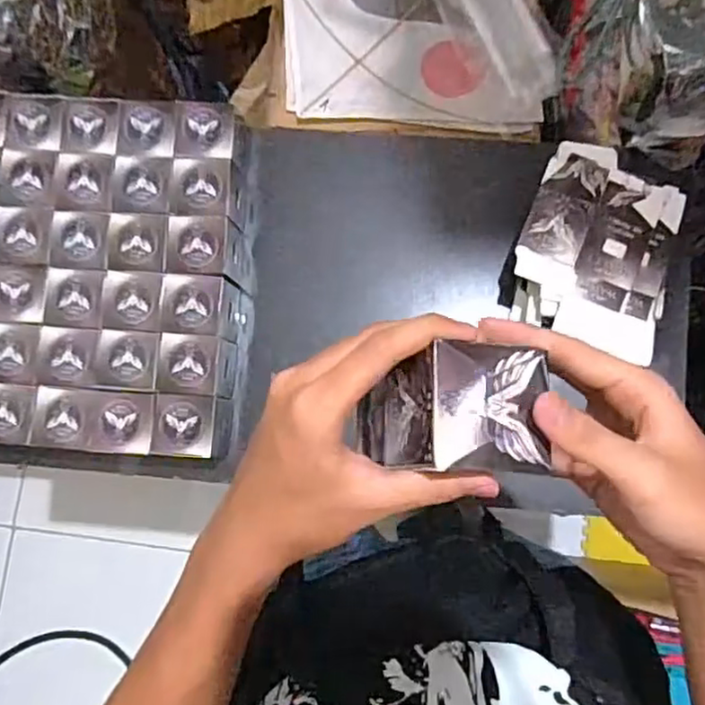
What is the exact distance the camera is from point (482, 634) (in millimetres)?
395

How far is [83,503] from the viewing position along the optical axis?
5.075ft

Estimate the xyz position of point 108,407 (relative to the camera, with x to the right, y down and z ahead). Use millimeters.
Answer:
(-239, 54, 667)

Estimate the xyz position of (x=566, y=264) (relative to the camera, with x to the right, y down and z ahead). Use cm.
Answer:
(20.2, -8.3, 62.0)

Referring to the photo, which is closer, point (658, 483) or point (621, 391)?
point (658, 483)

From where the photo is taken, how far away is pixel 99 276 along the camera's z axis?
687mm

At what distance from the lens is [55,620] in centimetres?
150.7

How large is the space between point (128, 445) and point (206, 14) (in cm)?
82.4

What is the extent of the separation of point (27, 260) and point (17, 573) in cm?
106.4

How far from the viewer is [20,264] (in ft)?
2.286

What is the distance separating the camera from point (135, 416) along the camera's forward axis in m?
0.665

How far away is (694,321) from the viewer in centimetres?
123.6

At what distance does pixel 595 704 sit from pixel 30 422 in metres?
0.562

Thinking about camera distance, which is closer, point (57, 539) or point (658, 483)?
point (658, 483)

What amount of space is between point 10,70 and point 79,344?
331 millimetres

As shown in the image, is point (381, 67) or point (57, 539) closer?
point (381, 67)

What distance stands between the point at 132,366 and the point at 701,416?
1.038 m

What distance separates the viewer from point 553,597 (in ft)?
1.430

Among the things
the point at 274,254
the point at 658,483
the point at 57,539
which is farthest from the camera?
the point at 57,539

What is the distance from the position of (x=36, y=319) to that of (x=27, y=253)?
0.226 ft

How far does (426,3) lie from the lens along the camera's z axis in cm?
88.6

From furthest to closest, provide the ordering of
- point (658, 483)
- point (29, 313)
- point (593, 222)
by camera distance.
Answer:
point (29, 313) > point (593, 222) > point (658, 483)

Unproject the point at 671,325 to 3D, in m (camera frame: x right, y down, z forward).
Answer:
(0.338, -0.028, 0.690)
